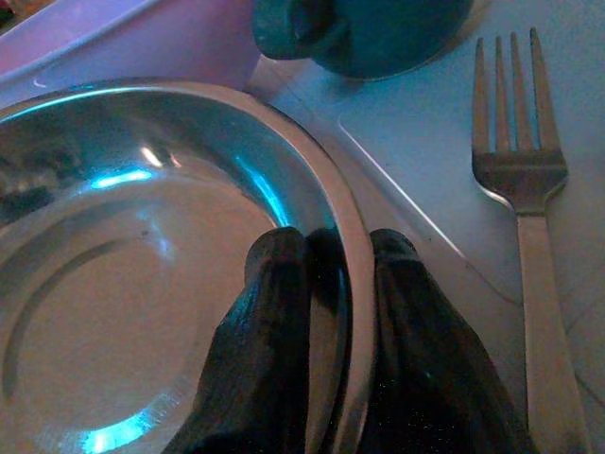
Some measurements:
Question: Using depth, how far is the spot at (455, 109) from the spot at (134, 107)? Report lengths in inches. Just the number.
Answer: 4.3

Question: Tell me if the spot at (136, 89) is nearer to the camera than 10 inches.
Answer: Yes.

Question: Depth of the spot at (164, 416) from the viewer? Report lengths in inches. Just the number.
Answer: 4.0

